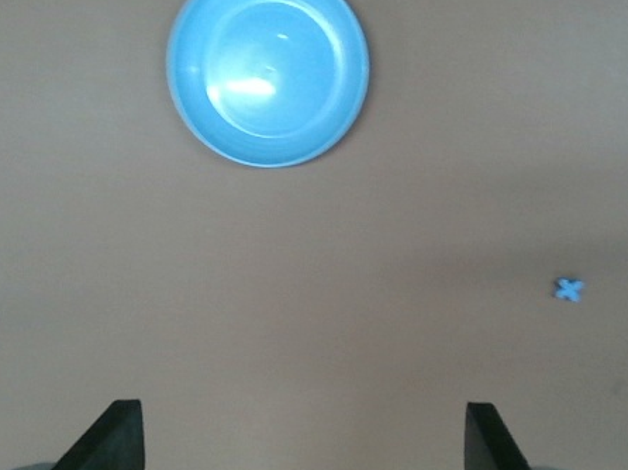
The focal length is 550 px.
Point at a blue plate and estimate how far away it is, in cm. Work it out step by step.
Position in the image: (266, 45)
Endpoints: (168, 65), (368, 65)
Span in the image = 368 − 168 = 200 px
Real span ≈ 20.1 cm
Distance = focal length × real span ÷ span in the image = 550 × 20.1 ÷ 200 = 55.3 cm
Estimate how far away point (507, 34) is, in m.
0.562
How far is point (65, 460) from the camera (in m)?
0.117
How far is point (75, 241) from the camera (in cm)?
60.2
